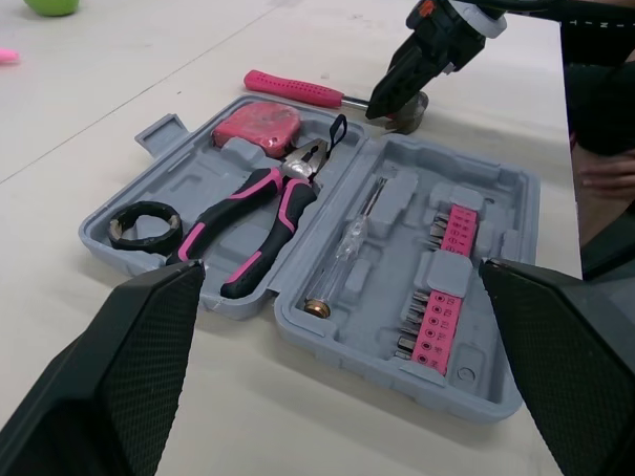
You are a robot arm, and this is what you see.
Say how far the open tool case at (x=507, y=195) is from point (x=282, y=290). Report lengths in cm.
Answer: 19.2 cm.
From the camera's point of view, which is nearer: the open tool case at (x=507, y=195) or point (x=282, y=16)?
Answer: The open tool case at (x=507, y=195).
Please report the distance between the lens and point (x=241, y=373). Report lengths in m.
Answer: 0.206 m.
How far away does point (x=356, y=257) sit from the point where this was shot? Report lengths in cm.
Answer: 24.8 cm.
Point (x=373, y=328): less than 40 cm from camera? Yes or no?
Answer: Yes.
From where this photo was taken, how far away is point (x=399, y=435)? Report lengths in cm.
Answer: 18.6 cm.
